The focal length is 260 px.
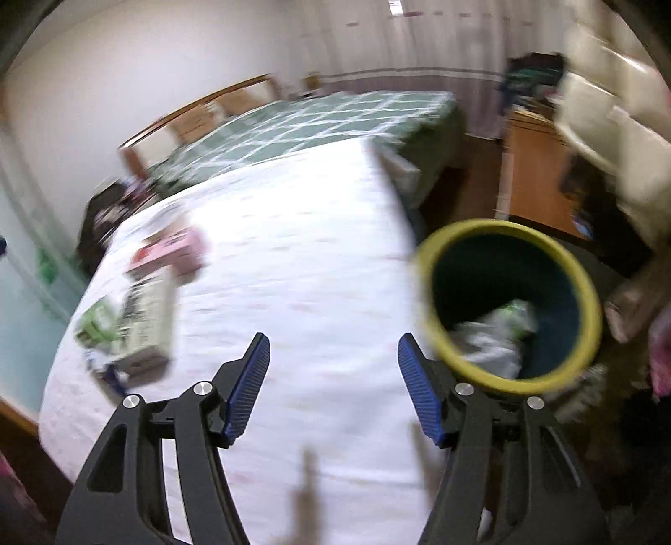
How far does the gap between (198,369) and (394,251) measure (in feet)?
0.689

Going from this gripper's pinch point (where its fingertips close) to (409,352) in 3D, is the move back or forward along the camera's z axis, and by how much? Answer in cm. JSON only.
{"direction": "back", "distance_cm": 2.8}

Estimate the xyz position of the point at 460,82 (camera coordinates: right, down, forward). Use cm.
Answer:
(131.0, -197.8, 186.7)

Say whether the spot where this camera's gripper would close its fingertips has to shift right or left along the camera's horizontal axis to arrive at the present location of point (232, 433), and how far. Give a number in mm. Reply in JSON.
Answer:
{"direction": "left", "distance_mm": 31}

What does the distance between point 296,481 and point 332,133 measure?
1261mm

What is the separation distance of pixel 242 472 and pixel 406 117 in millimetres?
1360

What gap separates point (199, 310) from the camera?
0.793 ft

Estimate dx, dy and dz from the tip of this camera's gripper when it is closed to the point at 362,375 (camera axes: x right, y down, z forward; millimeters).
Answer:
(19, 31, 33)

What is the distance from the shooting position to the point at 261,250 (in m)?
0.285

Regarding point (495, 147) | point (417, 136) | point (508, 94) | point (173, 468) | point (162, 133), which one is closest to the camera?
point (173, 468)

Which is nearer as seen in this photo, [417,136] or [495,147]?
[417,136]

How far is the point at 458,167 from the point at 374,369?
222.2 cm

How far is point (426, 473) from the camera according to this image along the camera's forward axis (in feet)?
0.358

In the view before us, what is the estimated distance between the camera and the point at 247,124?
6.382ft

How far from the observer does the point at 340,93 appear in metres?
1.966

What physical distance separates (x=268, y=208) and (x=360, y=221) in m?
0.145

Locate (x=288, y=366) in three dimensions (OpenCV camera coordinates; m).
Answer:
(-0.033, 0.068, 0.180)

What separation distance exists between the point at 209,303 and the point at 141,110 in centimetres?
257.9

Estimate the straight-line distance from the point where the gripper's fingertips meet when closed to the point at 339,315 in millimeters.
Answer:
73

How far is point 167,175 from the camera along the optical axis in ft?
5.116

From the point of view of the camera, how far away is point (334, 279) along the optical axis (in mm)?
229

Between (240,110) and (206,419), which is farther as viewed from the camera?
(240,110)

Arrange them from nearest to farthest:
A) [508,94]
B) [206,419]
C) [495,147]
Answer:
[206,419], [508,94], [495,147]

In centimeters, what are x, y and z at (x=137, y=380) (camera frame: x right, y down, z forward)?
(-20.2, 11.0, 19.2)

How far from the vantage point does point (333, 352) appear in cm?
18.0

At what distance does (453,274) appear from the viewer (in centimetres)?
33.1

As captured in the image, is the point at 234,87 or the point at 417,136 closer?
the point at 417,136
